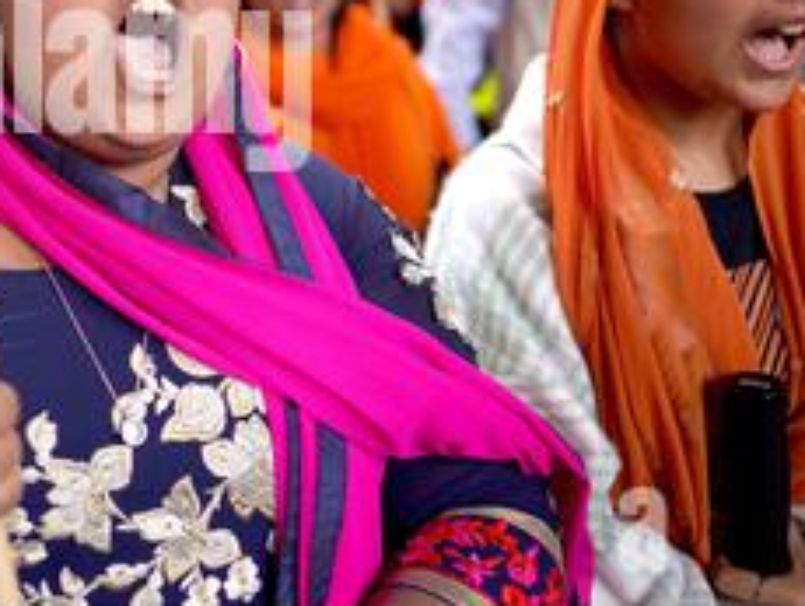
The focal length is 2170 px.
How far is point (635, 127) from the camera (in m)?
1.419
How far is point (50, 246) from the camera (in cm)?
117.3
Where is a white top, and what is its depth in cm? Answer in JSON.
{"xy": [544, 348], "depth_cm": 136.4}
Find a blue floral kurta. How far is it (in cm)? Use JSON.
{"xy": [85, 425], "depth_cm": 113.9}
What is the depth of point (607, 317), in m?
1.370
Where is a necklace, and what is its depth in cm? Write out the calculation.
Location: (120, 404)
Opposite edges: (43, 264), (141, 443)
Span in pixels = sqrt((141 - 43)^2 + (443 - 264)^2) = 204 px
True span ≈ 10.7 cm
Distance = focal length * true span / span in pixels = 2170 * 10.7 / 204 = 113.8 cm
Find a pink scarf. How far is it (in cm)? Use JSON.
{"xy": [288, 317], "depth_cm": 117.3}
